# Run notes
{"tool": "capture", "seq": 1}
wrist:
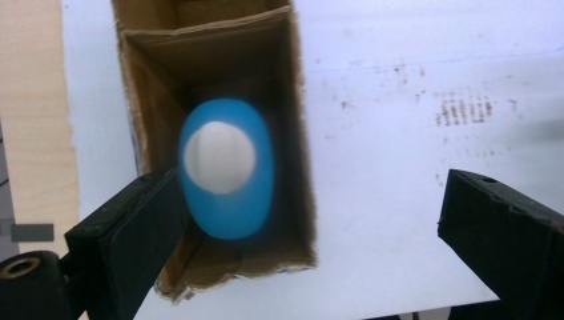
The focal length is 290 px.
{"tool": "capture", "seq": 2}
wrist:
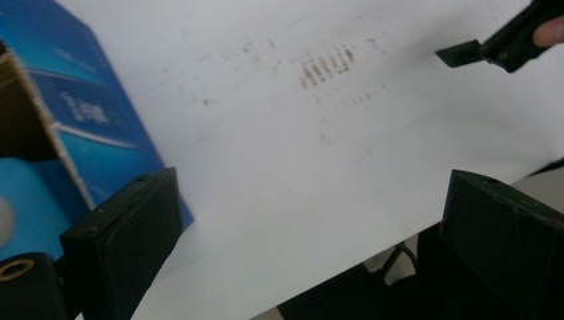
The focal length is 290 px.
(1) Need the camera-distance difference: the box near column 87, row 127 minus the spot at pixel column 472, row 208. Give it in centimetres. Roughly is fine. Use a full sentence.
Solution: Depth-wise, the box near column 87, row 127 exceeds the spot at pixel column 472, row 208 by 13 centimeters.
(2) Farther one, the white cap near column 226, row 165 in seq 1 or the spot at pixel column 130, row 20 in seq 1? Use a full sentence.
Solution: Checking the white cap near column 226, row 165 in seq 1 against the spot at pixel column 130, row 20 in seq 1, the farther from the camera turns out to be the spot at pixel column 130, row 20 in seq 1.
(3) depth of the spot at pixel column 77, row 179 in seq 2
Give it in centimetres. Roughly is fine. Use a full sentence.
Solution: The spot at pixel column 77, row 179 in seq 2 lies at roughly 17 centimeters from the camera.
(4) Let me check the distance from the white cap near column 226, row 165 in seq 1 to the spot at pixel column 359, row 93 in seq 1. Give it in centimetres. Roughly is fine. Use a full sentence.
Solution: The estimated distance from the spot at pixel column 359, row 93 in seq 1 to the white cap near column 226, row 165 in seq 1 is 25 centimeters.
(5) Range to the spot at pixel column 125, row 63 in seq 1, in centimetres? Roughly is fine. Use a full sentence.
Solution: The spot at pixel column 125, row 63 in seq 1 appears at a camera distance of 16 centimeters.
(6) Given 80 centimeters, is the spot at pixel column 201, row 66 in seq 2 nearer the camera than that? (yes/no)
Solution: Yes.
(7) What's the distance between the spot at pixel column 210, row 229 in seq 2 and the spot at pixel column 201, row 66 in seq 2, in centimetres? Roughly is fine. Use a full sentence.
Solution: distance from the spot at pixel column 210, row 229 in seq 2 to the spot at pixel column 201, row 66 in seq 2 is roughly 19 centimeters
